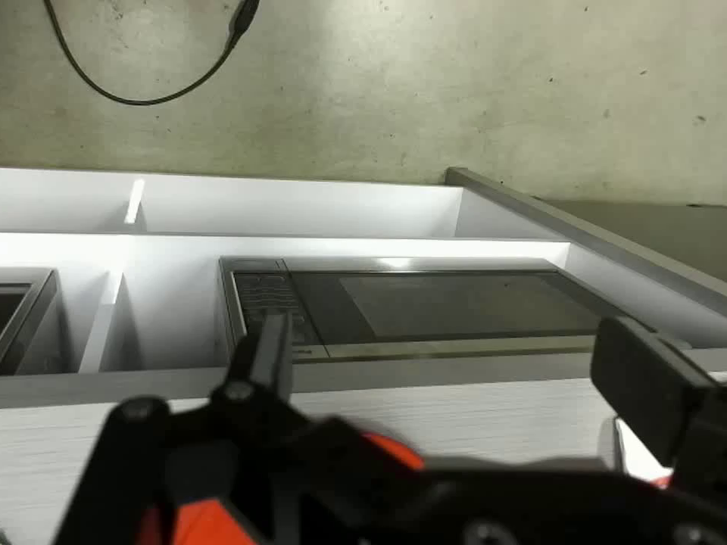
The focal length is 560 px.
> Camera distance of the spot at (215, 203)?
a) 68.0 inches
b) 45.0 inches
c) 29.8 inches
b
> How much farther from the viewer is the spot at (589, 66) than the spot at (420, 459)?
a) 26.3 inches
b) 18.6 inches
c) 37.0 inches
c
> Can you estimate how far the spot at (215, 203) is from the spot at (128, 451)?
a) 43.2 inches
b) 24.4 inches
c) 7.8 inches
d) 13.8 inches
a
